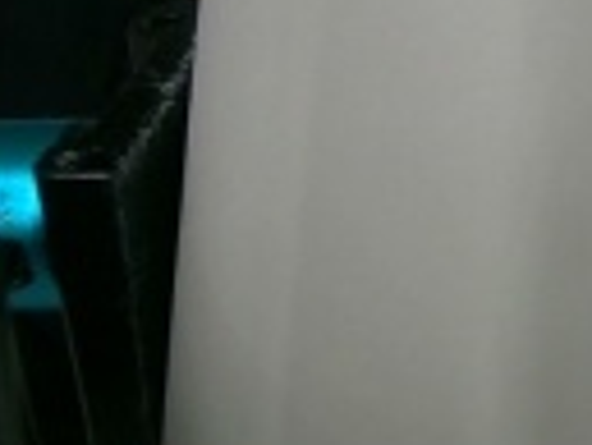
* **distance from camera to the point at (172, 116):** 3.4 inches
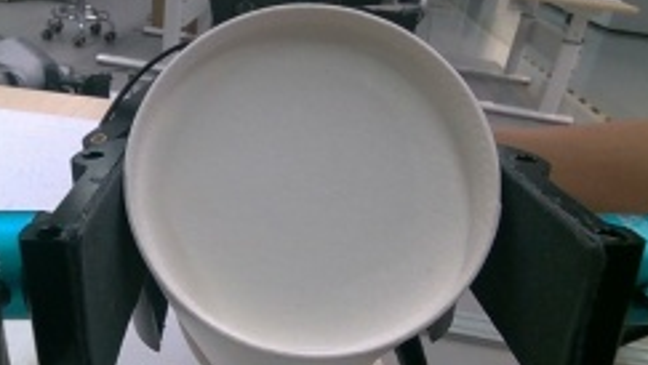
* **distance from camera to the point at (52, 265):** 2.6 inches
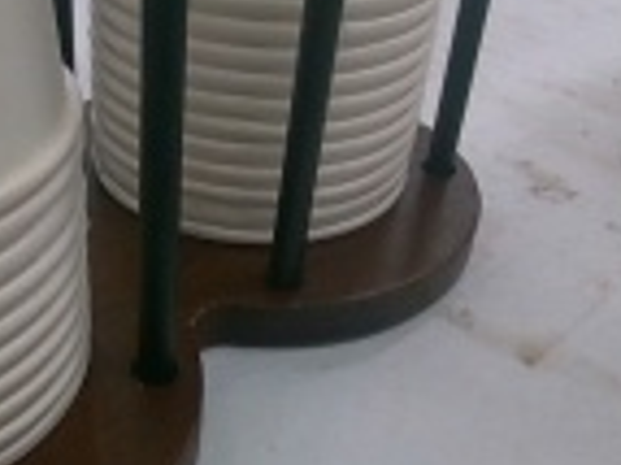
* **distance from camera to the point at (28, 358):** 5.5 inches
